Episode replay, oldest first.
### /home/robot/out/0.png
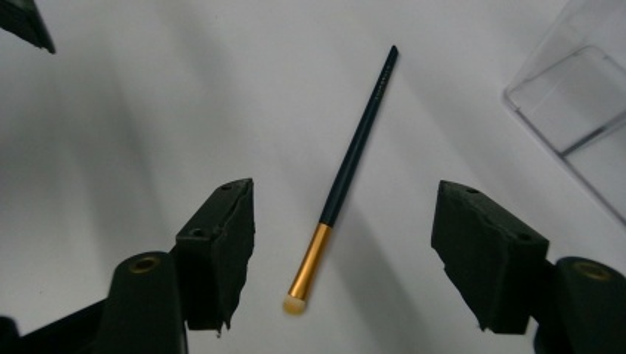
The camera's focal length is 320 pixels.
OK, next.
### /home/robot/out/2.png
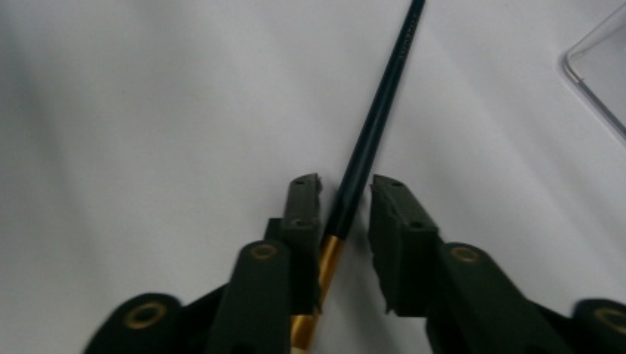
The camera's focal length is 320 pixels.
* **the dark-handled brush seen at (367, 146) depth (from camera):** 0.119 metres
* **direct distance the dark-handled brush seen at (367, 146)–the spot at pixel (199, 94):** 0.070 metres
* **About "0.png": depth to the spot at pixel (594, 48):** 0.143 metres
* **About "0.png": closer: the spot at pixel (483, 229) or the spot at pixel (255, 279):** the spot at pixel (483, 229)
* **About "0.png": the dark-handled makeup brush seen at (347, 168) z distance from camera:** 0.165 metres
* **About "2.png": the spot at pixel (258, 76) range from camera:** 0.130 metres
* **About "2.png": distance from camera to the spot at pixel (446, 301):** 0.062 metres
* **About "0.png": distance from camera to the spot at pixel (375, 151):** 0.169 metres
